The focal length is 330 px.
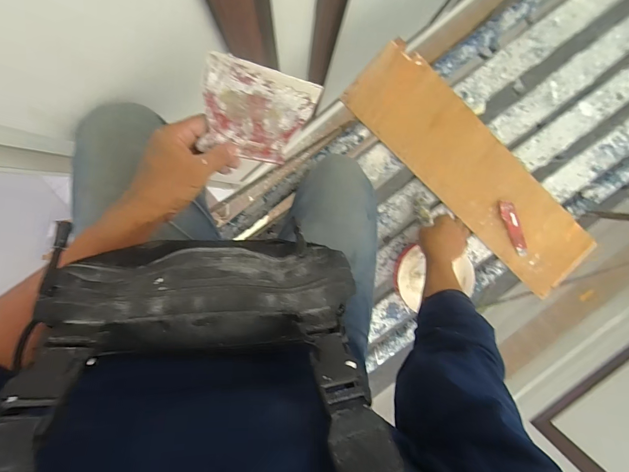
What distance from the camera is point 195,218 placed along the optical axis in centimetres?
47.1

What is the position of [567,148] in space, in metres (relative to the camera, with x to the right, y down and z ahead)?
(0.599, -0.206, 0.789)

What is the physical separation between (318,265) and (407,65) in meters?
0.637

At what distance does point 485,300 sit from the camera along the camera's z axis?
178.0 centimetres

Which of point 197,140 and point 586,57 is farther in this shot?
point 586,57

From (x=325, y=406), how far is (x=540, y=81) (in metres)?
0.887

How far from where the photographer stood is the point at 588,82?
770 millimetres

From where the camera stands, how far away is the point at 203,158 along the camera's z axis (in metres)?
0.353

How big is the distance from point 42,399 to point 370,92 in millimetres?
731

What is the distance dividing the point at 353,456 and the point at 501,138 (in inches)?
31.21

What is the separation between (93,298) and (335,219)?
388 millimetres

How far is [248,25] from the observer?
55.7cm

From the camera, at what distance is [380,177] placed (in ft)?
2.532

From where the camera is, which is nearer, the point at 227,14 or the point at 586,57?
the point at 227,14

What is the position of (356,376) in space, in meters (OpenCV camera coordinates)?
(0.027, 0.091, 0.215)

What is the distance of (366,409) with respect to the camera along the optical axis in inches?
7.99

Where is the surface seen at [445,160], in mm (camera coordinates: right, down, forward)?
(300, -173, 765)

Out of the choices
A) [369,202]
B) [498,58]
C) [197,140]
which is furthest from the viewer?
[498,58]

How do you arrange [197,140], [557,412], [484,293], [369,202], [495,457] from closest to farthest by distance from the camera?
[495,457]
[197,140]
[369,202]
[484,293]
[557,412]

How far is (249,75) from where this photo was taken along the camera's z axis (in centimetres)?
34.0

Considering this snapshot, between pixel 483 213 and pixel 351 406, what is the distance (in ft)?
2.321

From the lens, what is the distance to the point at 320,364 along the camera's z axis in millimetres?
216

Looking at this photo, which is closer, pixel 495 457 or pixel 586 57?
pixel 495 457
